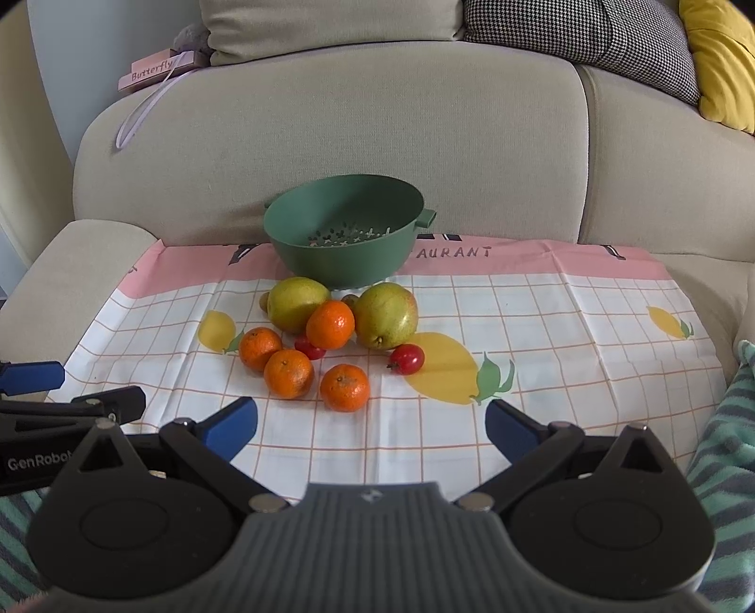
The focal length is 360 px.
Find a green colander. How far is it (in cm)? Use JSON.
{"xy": [347, 230], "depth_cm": 50.6}
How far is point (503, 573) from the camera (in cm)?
3.7
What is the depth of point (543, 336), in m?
0.347
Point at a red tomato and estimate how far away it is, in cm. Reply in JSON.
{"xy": [407, 358], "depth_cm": 31.7}
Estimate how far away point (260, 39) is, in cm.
40.0
